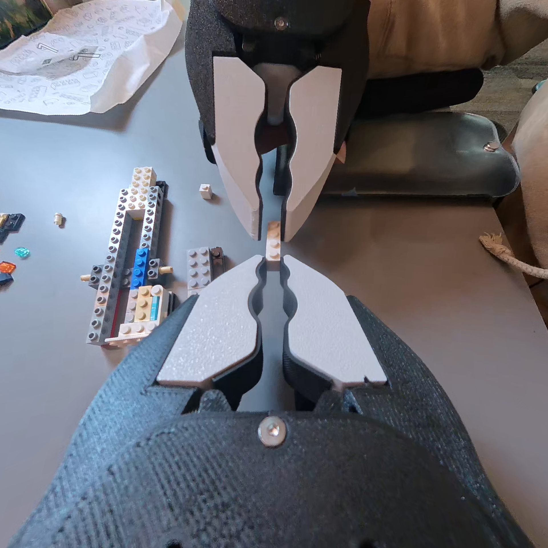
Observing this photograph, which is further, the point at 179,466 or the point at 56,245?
the point at 56,245

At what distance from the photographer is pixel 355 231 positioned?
0.628 ft

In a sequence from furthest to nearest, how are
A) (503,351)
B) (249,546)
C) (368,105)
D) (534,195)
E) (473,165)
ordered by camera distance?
(368,105), (473,165), (534,195), (503,351), (249,546)

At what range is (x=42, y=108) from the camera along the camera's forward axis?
25.4 cm

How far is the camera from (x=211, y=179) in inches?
8.59

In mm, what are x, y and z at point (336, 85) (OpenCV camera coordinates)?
(32, -98, 120)

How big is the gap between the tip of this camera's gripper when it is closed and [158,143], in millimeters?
199

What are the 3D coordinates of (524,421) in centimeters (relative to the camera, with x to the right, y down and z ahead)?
(14.6, 8.6, 13.4)

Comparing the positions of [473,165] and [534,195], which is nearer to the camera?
[534,195]

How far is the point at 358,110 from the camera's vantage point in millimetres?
241

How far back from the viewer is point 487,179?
0.637 ft

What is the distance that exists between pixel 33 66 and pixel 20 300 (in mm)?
313

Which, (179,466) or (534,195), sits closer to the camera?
(179,466)

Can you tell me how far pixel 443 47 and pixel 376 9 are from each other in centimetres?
7.4

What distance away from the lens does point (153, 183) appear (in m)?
0.21

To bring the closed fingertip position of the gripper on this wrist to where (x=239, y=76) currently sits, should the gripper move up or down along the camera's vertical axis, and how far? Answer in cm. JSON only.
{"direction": "up", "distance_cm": 9.1}

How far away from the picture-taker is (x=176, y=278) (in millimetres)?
176

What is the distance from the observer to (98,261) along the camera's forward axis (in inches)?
7.23

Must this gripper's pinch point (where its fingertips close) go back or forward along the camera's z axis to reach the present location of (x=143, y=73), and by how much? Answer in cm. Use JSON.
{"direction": "forward", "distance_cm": 13.4}

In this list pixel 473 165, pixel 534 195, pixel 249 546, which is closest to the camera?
pixel 249 546

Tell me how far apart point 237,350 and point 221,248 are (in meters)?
0.12

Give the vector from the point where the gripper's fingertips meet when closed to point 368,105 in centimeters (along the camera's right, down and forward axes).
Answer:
(9.8, -16.6, 9.4)

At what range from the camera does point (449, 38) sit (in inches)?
7.87

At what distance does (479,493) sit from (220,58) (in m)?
0.18

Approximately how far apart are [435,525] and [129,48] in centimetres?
44.6

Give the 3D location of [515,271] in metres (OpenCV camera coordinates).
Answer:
(0.182, -0.002, 0.173)

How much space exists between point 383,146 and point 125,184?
244mm
